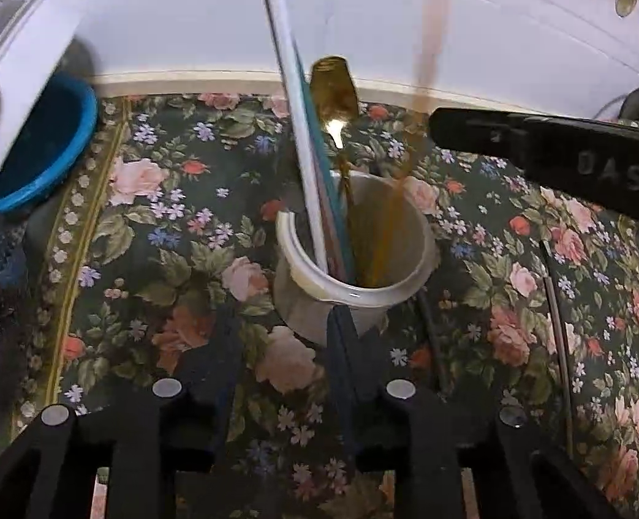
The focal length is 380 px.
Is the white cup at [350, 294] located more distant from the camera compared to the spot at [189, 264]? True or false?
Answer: false
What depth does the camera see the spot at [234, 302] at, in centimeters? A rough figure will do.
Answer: 27 cm
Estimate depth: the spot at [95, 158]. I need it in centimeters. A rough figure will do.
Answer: 30 cm
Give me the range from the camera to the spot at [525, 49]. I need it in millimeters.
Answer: 351 mm
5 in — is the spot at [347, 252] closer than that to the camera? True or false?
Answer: false
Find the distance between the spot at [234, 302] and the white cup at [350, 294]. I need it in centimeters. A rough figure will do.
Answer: 11 cm
